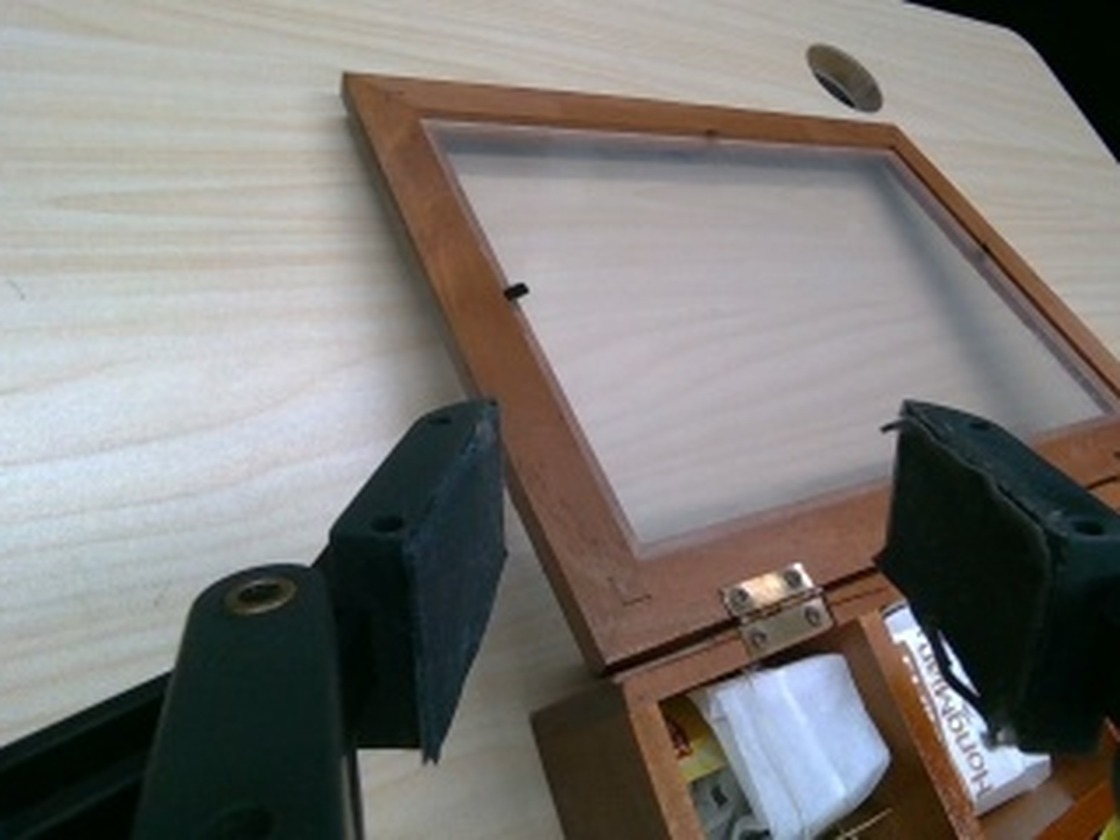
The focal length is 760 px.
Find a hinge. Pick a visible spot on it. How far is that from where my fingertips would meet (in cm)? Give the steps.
Where the fingertips would meet: at (702, 470), depth ~ 11.4 cm
Hinge: at (778, 603), depth ~ 16.4 cm
Ahead = object depth - fingertip depth = 16.4 - 11.4 = 5.0 cm
Right of the fingertips ~ 2.1 cm
Down from the fingertips ~ 3.2 cm
Straight-line distance = sqrt(ahead**2 + right**2 + down**2) = sqrt(5.0**2 + 2.1**2 + 3.2**2) = 6.3 cm
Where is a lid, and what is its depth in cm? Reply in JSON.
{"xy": [722, 278], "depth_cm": 28.2}
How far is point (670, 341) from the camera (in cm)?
25.6
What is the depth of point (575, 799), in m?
0.163
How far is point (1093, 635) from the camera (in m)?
0.072
